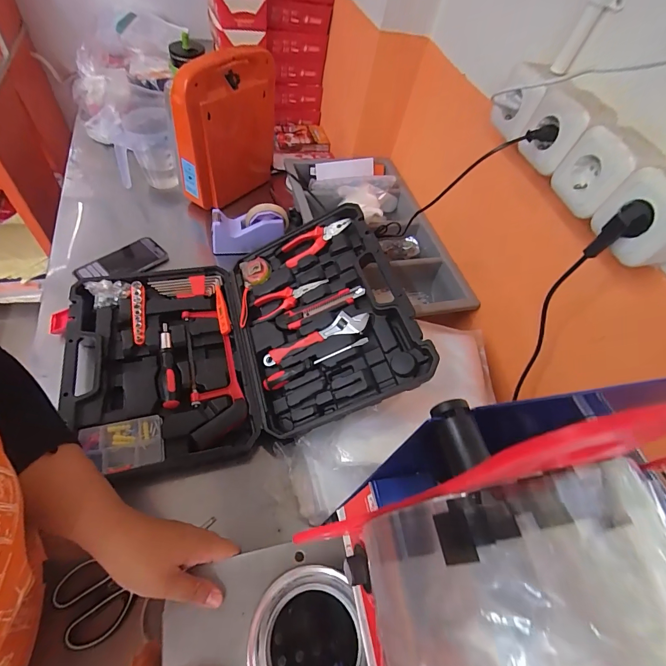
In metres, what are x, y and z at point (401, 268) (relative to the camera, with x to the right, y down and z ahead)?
(0.135, -0.130, 0.739)

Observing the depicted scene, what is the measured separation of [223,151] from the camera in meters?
0.927

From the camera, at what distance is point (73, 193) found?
149.9 centimetres

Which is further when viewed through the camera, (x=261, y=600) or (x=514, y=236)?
(x=514, y=236)

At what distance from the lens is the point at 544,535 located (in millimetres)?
100

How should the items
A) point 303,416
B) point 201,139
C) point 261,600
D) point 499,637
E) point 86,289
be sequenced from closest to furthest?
1. point 499,637
2. point 261,600
3. point 303,416
4. point 86,289
5. point 201,139

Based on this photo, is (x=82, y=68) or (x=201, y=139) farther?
(x=82, y=68)

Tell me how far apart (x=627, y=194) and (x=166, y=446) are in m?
0.648

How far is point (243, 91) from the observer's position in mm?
771

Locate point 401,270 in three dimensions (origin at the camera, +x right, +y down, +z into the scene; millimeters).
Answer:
(136, -126, 743)

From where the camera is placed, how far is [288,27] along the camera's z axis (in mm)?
919

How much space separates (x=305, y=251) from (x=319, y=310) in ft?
0.426

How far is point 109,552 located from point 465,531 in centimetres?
34.8

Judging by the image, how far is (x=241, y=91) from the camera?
771 mm

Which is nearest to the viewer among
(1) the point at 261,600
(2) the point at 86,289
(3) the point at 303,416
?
(1) the point at 261,600

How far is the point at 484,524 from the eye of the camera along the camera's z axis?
0.105 metres

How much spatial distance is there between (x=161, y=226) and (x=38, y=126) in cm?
94.7

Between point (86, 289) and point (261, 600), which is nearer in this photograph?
point (261, 600)

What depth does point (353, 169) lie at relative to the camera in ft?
2.878

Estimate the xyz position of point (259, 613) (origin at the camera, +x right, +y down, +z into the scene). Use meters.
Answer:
(-0.072, 0.271, 0.341)

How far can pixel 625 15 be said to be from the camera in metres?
0.427

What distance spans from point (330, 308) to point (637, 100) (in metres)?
0.435

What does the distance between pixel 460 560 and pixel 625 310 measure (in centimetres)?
47.1
